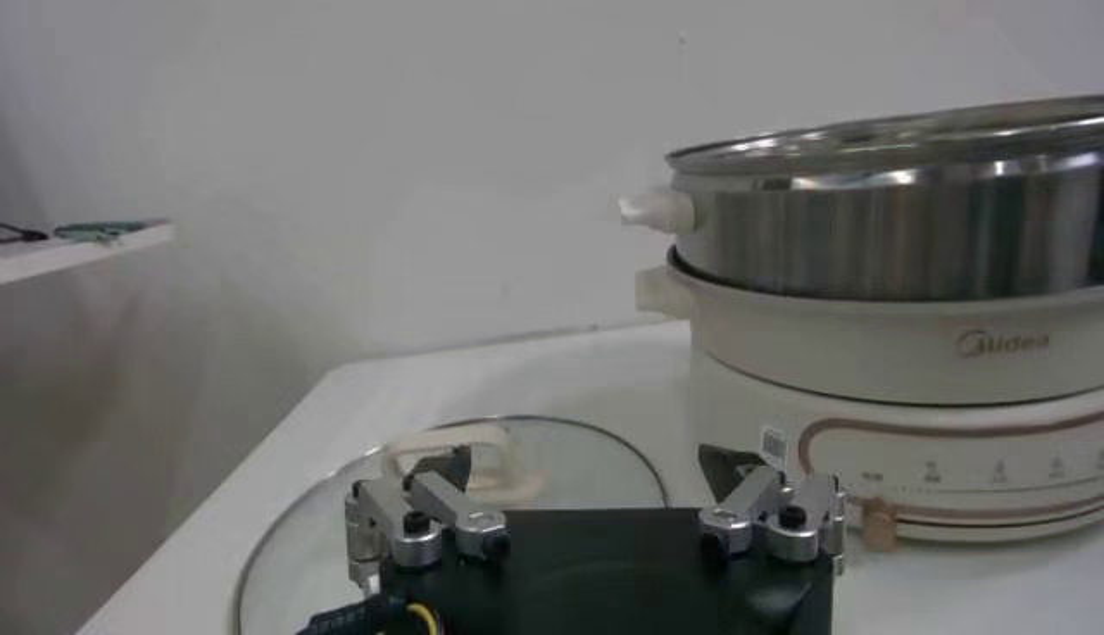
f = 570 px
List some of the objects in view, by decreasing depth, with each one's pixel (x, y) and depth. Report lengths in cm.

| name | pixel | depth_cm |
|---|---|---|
| white wall shelf | [18, 261] | 44.8 |
| glass pot lid | [297, 570] | 36.9 |
| white electric cooker | [909, 311] | 26.7 |
| stainless steel steamer pot | [997, 201] | 24.4 |

